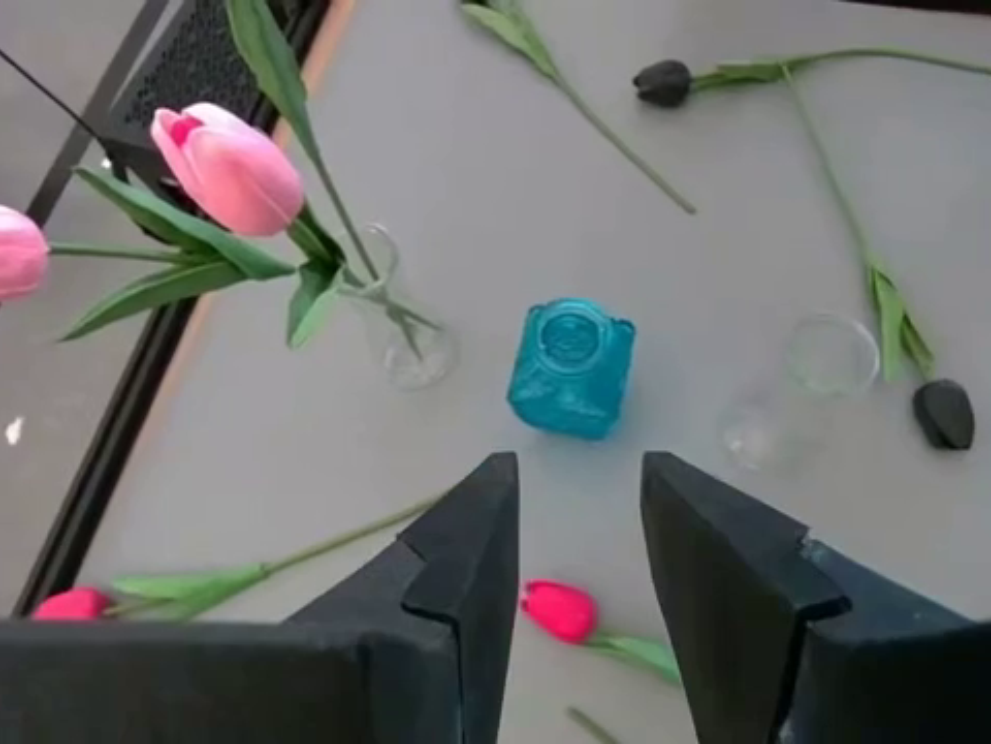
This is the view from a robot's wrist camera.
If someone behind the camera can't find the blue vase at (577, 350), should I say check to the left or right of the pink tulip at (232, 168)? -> right
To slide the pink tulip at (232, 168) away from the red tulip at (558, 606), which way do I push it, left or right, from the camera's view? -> left
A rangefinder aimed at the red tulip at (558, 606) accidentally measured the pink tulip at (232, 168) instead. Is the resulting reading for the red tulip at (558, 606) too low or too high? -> too low
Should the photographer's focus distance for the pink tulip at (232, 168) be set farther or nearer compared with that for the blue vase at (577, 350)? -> nearer
